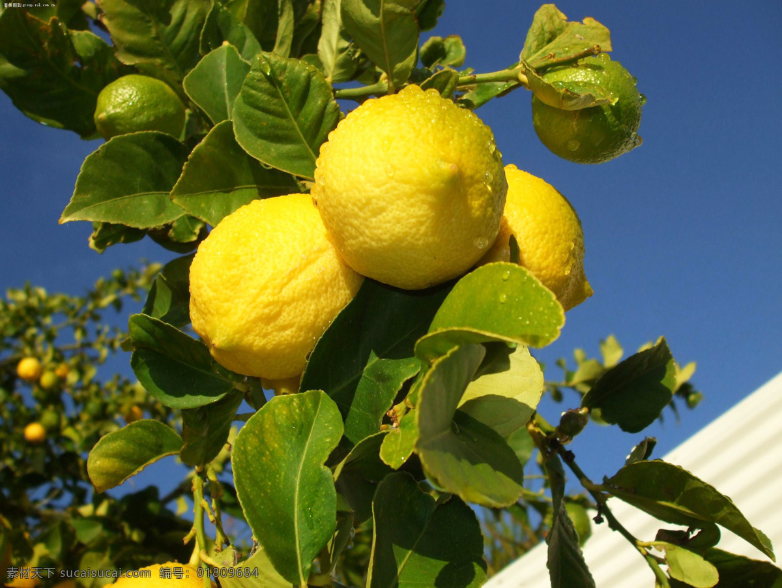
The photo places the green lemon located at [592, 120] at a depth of 319 mm.
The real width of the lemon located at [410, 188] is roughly 66 mm.
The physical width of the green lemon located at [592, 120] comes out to 45 mm.
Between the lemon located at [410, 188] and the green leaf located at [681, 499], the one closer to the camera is the lemon.
